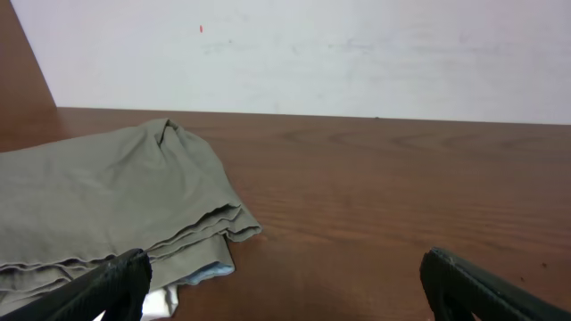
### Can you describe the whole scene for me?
A grey-green piece of cloth lies folded on a brown surface at the left, with bits of light blue and white fabric showing beneath it. Behind the surface is a plain pale wall or panel, and two dark gripper fingers reach in from the bottom corners. The right side of the surface is mostly bare.

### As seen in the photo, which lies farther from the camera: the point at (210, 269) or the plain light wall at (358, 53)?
the plain light wall

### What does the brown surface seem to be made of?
Wood, or a wood-look material

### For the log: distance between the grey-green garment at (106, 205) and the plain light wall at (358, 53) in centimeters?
roughly 47.3 centimetres

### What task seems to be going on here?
The gripper seems to be handling or folding cloth items on a table.

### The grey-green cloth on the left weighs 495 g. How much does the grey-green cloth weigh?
495 g

